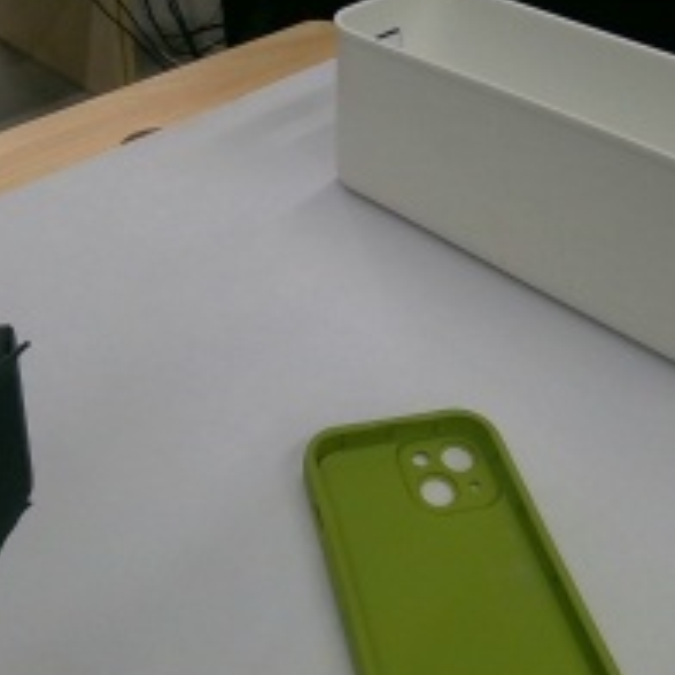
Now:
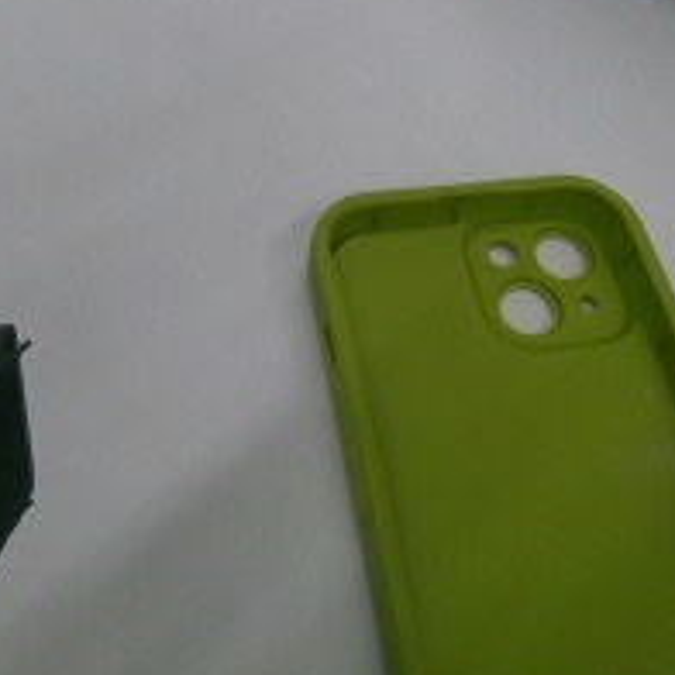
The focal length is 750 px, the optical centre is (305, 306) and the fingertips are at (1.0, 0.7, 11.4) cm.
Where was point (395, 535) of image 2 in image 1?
[364, 628]
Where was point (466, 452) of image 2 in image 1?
[404, 577]
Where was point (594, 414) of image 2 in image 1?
[479, 551]
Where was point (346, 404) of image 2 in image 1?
[330, 551]
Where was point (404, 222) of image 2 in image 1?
[360, 442]
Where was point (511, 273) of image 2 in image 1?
[426, 470]
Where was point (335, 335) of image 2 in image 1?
[322, 510]
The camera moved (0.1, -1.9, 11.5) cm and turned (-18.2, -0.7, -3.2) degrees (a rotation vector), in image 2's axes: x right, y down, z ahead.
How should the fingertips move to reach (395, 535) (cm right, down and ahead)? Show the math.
Match in image 1: (364, 628)
Lens distortion: small
With the camera's turn undone = (364, 628) rotated by (18.2, 0.7, 3.2) degrees = (358, 375)
Parallax in y = 375 − 535 = -160 px
Pixels from centre = 375 − 306 = 69 px
Depth = (focal length × move down − pixels from centre × move ahead) / parallax = (750 × (-1.9) − 69 × 11.5) / (-160) = (-1425 − 793.5) / (-160) = -2218.5 / (-160) = 13.9 cm
Right of the camera = (x − centre x) × depth / focal length = (395 − 305) × 13.9 / 750 = 1.7 cm
Down from the camera = (y − centre y) × depth / focal length = (535 − 306) × 13.9 / 750 = 4.2 cm
From the fingertips = (right, down, depth) − fingertips = (1.7, 4.2, 13.9) − (1.0, 0.7, 11.4) = (0.7, 3.5, 2.5) cm
Would closing now pinch that exact spot? no
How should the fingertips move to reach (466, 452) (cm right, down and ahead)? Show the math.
Match in image 1: (404, 577)
Lens distortion: small
With the camera's turn undone = (404, 577) rotated by (18.2, 0.7, 3.2) degrees = (399, 333)
Parallax in y = 333 − 452 = -119 px
Pixels from centre = 333 − 306 = 27 px
Depth = (focal length × move down − pixels from centre × move ahead) / parallax = (750 × (-1.9) − 27 × 11.5) / (-119) = (-1425 − 310.5) / (-119) = -1735.5 / (-119) = 14.6 cm
Right of the camera = (x − centre x) × depth / focal length = (466 − 305) × 14.6 / 750 = 3.1 cm
Down from the camera = (y − centre y) × depth / focal length = (452 − 306) × 14.6 / 750 = 2.8 cm
From the fingertips = (right, down, depth) − fingertips = (3.1, 2.8, 14.6) − (1.0, 0.7, 11.4) = (2.1, 2.1, 3.2) cm
Would closing now pinch that exact spot? no
